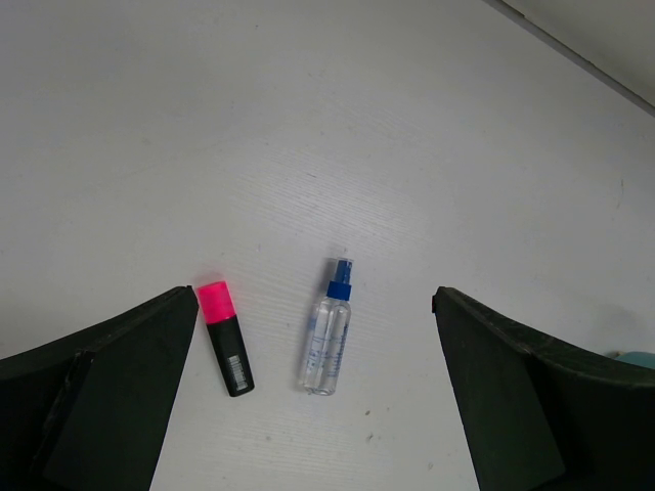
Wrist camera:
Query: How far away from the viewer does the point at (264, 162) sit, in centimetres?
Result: It's roughly 37.9 cm from the lens.
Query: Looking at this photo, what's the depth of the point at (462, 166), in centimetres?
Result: About 46.0 cm from the camera.
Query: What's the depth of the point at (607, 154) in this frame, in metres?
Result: It's 0.548 m away.
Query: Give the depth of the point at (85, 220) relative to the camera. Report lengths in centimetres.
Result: Close to 32.6 cm.
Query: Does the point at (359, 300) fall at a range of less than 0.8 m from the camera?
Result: yes
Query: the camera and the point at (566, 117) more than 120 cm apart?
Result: no
